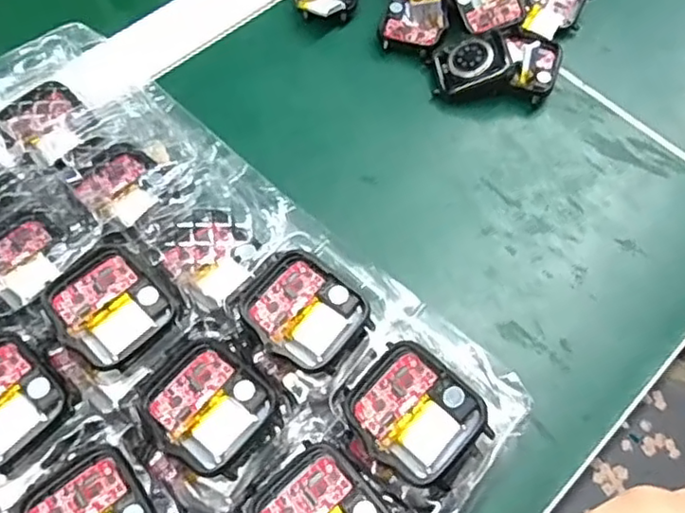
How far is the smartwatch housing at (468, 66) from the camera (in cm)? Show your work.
Endpoints: (431, 66), (514, 67)
Physical size ≈ 4.7 cm
Apparent size = √((514 − 431)² + (67 − 66)²) = 83 px
Focal length ≈ 640 px
Distance = focal length × physical size / apparent size = 640 × 4.7 / 83 = 36.2 cm
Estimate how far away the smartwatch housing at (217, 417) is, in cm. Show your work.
Endpoints: (162, 449), (250, 369)
Physical size ≈ 4.2 cm
Apparent size = √((250 − 162)² + (449 − 369)²) = 119 px
Distance = focal length × physical size / apparent size = 640 × 4.2 / 119 = 22.6 cm
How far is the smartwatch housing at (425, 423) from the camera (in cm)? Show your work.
Endpoints: (367, 372), (463, 457)
Physical size ≈ 4.5 cm
Apparent size = √((463 − 367)² + (457 − 372)²) = 128 px
Distance = focal length × physical size / apparent size = 640 × 4.5 / 128 = 22.5 cm
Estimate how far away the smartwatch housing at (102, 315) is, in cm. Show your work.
Endpoints: (71, 347), (155, 278)
Physical size ≈ 4.2 cm
Apparent size = √((155 − 71)² + (347 − 278)²) = 109 px
Distance = focal length × physical size / apparent size = 640 × 4.2 / 109 = 24.7 cm
